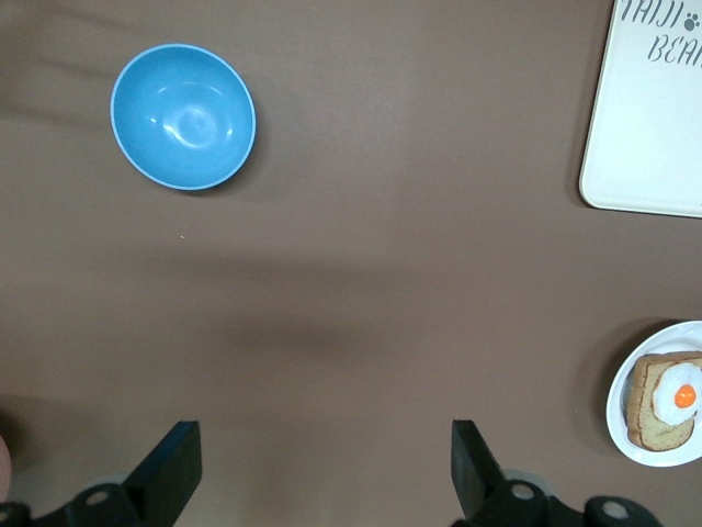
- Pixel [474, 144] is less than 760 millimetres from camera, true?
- yes
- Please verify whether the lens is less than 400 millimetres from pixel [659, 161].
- no
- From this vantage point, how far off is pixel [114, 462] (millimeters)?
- 533 millimetres
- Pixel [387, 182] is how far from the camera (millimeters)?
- 500 millimetres
